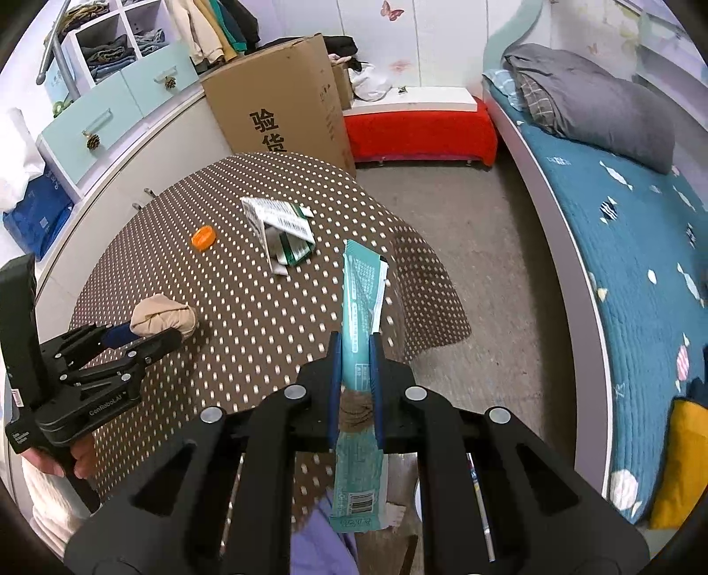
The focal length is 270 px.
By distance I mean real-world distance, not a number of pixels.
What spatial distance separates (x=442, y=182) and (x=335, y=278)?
1.28 m

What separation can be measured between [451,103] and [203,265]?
1.33m

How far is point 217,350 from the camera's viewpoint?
0.21 meters

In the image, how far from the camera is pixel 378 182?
1.40m

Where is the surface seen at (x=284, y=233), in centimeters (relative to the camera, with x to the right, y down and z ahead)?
(-6.2, -3.4, 23.0)

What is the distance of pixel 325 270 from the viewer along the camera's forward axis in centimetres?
23.5

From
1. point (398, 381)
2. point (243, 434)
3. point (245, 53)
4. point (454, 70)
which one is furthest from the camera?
point (454, 70)

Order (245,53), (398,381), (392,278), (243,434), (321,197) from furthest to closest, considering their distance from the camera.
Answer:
(245,53), (321,197), (392,278), (398,381), (243,434)

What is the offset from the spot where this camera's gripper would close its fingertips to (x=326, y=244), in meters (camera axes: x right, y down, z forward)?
(-0.029, -0.063, 0.123)

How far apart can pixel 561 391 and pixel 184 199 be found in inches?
44.95

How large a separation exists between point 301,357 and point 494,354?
0.82 m

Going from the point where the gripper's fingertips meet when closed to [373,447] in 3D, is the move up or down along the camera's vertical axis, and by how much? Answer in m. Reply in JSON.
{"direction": "down", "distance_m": 0.039}

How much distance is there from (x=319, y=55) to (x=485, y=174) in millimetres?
1034

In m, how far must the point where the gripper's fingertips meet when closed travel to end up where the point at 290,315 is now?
0.10

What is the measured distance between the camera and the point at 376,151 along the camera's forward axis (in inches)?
53.32

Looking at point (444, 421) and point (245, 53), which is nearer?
point (444, 421)

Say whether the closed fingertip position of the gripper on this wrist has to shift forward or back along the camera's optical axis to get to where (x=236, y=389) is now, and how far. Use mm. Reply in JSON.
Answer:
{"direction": "forward", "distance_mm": 56}

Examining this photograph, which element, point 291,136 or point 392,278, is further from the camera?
point 291,136

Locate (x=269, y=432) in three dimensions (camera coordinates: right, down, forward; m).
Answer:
(-0.023, 0.041, 0.060)

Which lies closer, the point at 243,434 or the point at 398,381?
the point at 243,434

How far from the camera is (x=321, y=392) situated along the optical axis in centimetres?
8.1

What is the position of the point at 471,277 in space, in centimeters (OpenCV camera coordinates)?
(44.0, 1.7, 98.7)

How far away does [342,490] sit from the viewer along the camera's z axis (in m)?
0.09

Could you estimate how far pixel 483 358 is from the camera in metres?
0.81

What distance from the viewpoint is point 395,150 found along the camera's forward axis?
133.5 cm

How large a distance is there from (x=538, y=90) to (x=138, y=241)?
4.306ft

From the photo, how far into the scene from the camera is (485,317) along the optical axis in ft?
2.90
